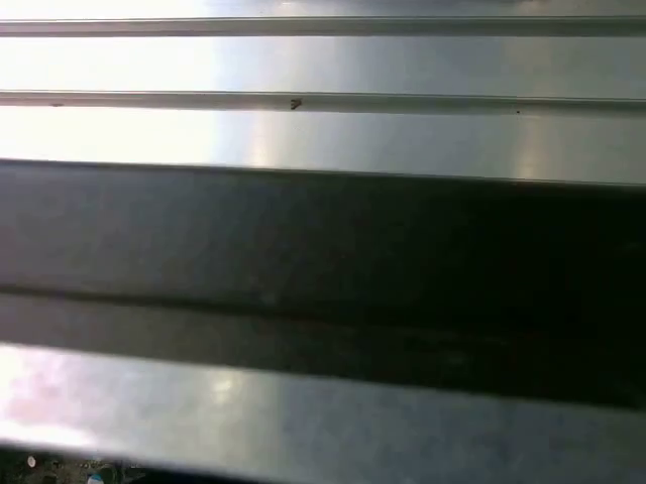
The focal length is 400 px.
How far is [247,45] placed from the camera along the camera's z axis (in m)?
0.211

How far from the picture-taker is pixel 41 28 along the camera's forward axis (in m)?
0.224

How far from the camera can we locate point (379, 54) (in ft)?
0.669

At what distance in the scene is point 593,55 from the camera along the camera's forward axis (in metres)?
0.190

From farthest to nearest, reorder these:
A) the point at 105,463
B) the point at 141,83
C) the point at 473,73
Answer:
the point at 141,83 > the point at 473,73 > the point at 105,463

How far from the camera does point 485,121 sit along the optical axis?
198mm

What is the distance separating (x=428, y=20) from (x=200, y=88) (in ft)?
0.407

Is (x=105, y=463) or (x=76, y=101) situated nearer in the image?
(x=105, y=463)

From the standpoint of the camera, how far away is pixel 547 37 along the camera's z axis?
193mm

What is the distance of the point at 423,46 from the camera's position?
0.201 metres

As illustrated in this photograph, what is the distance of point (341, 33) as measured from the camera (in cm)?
20.6

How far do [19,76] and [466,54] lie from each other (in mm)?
247

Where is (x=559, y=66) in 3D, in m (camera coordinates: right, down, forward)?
(0.115, -0.088, 0.192)

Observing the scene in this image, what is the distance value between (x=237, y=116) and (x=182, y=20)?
61 mm

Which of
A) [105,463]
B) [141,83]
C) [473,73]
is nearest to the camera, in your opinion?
[105,463]

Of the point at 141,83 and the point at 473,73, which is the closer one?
the point at 473,73

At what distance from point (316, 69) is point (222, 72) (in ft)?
0.166

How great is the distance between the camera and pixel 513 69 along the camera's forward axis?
195 mm

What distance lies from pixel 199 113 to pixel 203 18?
0.167 feet

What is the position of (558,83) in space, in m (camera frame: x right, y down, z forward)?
(0.115, -0.080, 0.192)

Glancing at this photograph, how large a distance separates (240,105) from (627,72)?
191 millimetres

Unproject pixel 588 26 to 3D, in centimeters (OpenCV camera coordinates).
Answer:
(12.8, -10.6, 19.0)
